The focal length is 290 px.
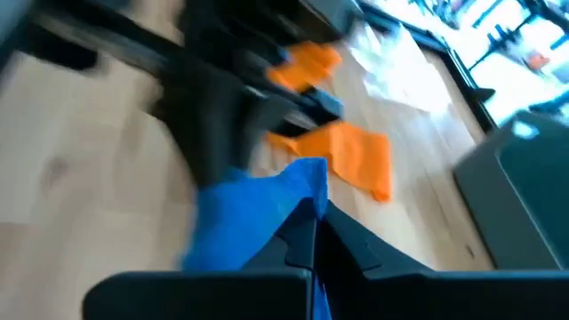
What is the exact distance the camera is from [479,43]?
11.088 ft

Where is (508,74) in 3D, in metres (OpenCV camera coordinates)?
(2.623, -1.042, 3.409)

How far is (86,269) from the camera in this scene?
20.0cm

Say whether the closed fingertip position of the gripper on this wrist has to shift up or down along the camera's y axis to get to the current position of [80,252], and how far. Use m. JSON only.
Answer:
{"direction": "down", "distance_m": 0.047}

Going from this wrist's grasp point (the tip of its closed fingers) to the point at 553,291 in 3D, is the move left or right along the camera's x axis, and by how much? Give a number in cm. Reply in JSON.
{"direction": "right", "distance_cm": 2.2}

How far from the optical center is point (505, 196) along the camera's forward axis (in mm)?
366

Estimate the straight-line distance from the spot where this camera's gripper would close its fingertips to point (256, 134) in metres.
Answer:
0.07

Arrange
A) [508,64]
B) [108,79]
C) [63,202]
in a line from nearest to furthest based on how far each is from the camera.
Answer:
1. [63,202]
2. [108,79]
3. [508,64]

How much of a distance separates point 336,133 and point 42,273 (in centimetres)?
30.5

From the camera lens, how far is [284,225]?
81 mm

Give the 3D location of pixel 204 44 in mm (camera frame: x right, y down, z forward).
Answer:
(-44, -61, 148)

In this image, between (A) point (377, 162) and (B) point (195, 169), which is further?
(A) point (377, 162)

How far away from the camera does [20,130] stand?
23.0cm

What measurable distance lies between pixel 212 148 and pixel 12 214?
170mm

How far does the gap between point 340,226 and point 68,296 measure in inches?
8.14

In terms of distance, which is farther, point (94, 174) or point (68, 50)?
point (94, 174)

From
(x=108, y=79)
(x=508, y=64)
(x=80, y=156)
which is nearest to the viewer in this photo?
(x=80, y=156)

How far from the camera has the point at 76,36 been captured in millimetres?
125

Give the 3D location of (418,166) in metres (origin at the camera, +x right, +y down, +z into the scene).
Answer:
(0.191, 0.008, 0.427)

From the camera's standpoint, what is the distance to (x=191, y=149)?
0.15 m

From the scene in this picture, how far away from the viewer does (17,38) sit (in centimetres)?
12.1

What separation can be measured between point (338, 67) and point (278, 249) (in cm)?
46.0

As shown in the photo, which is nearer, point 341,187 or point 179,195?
point 179,195

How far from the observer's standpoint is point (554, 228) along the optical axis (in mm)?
453

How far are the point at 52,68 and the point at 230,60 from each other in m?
0.23

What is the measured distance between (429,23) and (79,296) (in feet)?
2.92

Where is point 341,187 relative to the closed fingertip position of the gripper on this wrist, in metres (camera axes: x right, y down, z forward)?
(0.051, 0.012, 0.232)
